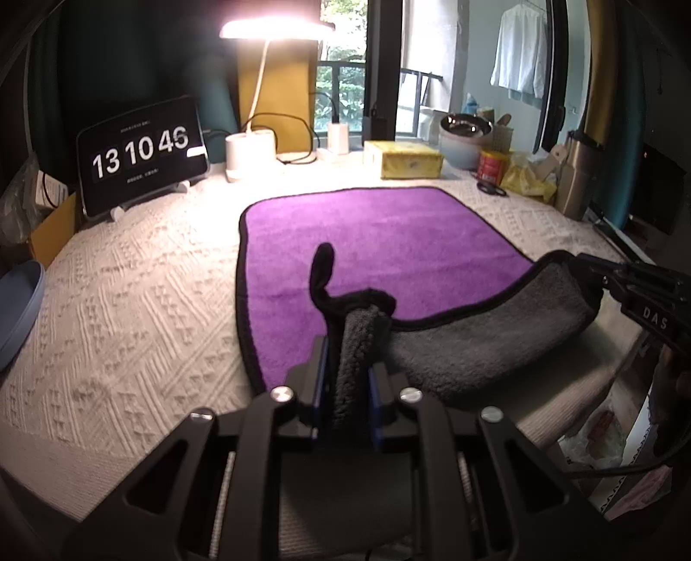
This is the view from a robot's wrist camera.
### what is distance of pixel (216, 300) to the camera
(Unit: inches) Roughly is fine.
about 8 inches

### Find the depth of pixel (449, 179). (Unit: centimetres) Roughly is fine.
about 44 centimetres

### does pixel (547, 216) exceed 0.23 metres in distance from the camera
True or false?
true

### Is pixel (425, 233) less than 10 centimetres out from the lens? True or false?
false

